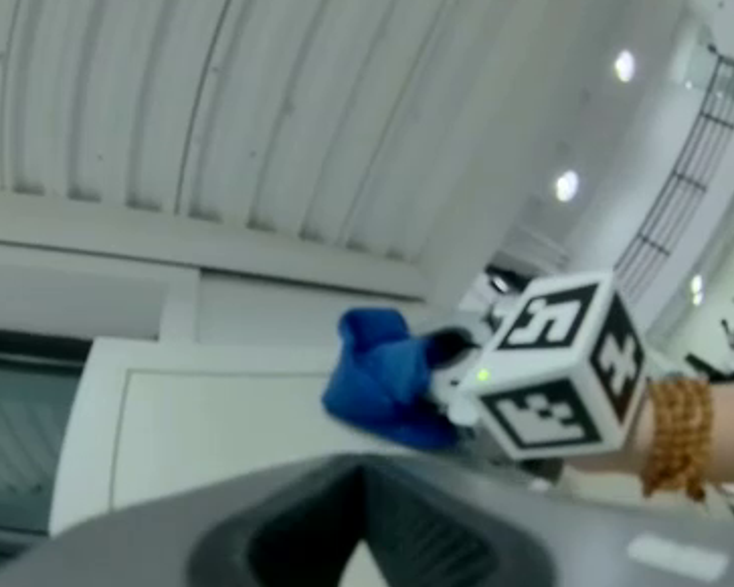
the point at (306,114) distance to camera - 107 centimeters
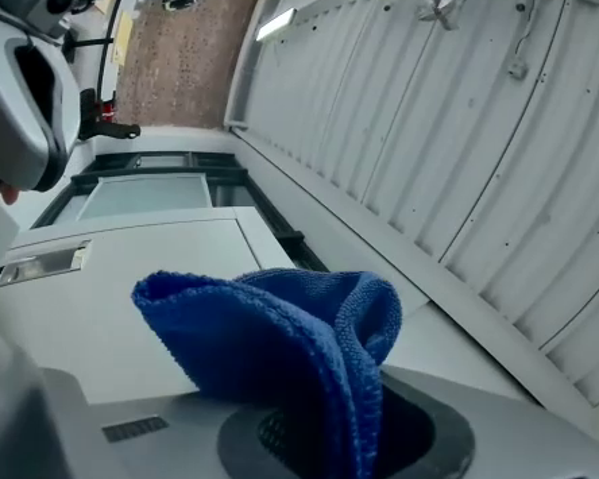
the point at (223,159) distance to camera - 347 centimeters
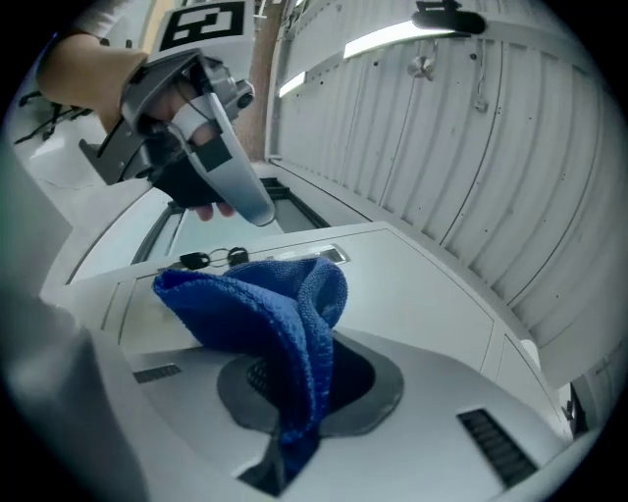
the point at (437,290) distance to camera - 17 centimeters
